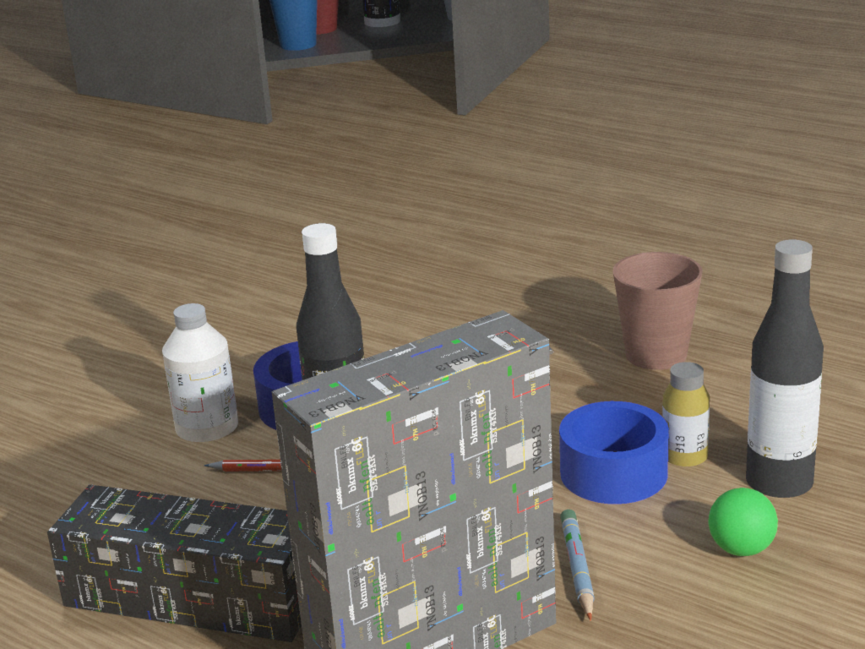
depth order point [315, 284] vs point [487, 624] - farther: point [315, 284]
depth order the bottle at [687, 415] vs the box at [424, 493] - farther: bottle
depth order the cup at [656, 310] vs point [162, 251] - farther: point [162, 251]
depth order point [431, 389] vs point [769, 13] - farther: point [769, 13]
camera-to-point [791, 444] distance (feet): 4.2
